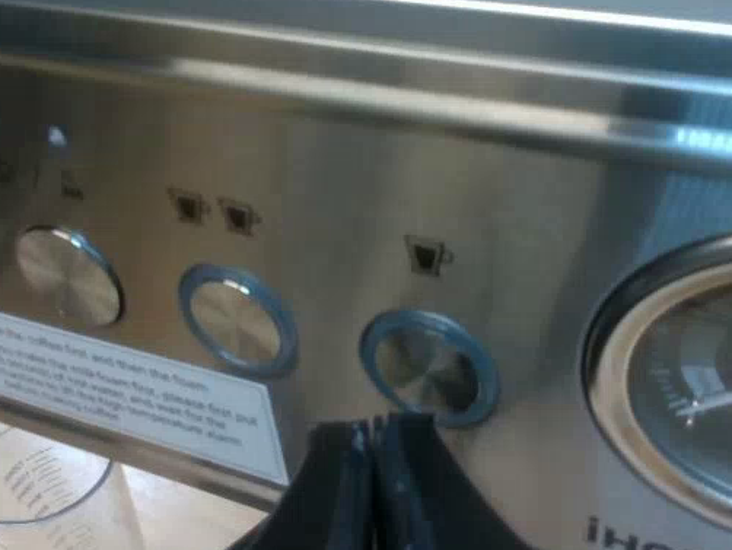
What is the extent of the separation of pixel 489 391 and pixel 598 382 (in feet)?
0.050

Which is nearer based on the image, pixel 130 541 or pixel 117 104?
pixel 117 104

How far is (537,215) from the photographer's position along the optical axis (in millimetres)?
99

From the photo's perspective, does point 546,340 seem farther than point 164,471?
No

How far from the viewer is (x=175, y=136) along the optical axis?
114 millimetres

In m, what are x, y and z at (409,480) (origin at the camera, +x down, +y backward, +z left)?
(0.022, -0.095, -0.005)

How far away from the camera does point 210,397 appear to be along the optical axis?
147 mm

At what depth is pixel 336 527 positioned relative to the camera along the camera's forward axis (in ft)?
0.283

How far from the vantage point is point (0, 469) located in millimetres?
333

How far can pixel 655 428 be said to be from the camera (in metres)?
0.112

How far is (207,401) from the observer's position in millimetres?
148

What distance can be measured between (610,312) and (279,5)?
51mm

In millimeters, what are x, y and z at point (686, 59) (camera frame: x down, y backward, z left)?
(-20, -85, -30)

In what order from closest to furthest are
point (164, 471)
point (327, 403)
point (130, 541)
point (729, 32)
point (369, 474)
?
1. point (729, 32)
2. point (369, 474)
3. point (327, 403)
4. point (164, 471)
5. point (130, 541)

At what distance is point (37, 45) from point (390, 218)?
5.1 cm

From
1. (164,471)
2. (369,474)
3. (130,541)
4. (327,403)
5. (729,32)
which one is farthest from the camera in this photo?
(130,541)

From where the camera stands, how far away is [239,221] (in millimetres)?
118

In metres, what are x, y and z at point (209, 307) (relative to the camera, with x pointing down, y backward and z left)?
(0.005, -0.132, 0.023)

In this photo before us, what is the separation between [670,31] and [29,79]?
8.0 centimetres

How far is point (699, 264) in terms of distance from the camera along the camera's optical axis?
95mm

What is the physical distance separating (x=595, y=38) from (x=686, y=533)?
0.227 ft

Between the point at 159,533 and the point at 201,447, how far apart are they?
0.297 metres

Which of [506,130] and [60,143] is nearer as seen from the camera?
[506,130]
